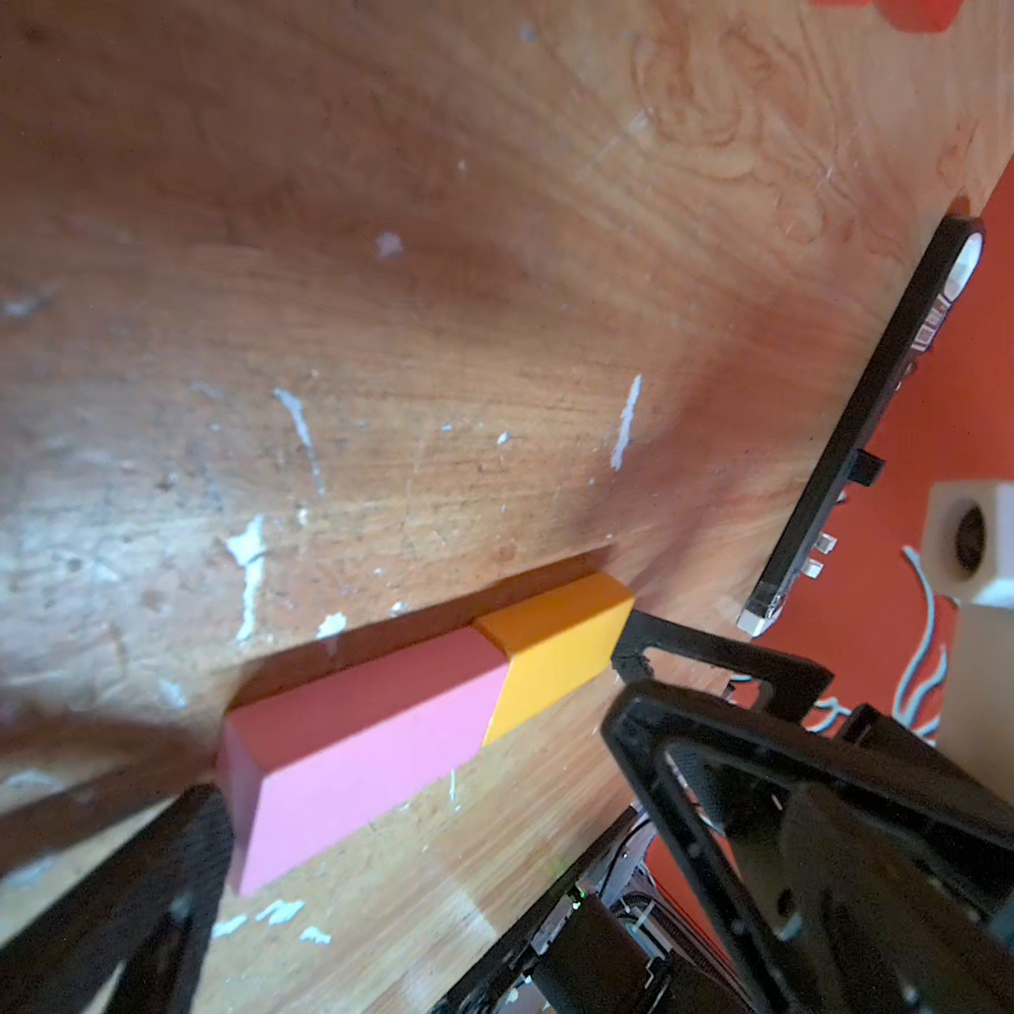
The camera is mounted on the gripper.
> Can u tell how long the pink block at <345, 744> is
6.0cm.
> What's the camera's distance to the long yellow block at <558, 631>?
14.8cm.
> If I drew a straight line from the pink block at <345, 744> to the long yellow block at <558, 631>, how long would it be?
6.6cm.
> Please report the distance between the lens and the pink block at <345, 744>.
9.9cm.
